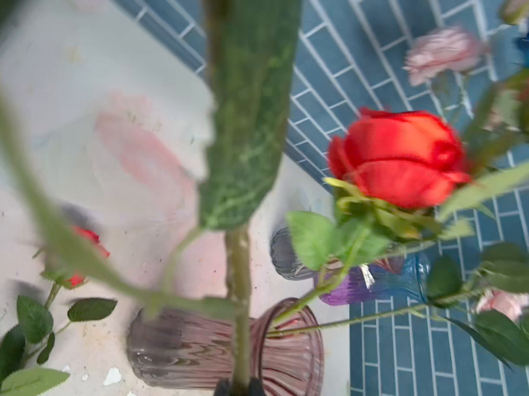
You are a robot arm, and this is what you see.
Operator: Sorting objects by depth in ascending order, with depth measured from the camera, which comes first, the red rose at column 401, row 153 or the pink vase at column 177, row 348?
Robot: the red rose
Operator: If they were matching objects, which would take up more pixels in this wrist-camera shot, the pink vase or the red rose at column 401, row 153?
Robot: the red rose
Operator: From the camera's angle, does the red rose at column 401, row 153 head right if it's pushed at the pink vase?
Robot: no
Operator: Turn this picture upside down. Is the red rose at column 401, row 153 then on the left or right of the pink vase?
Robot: left
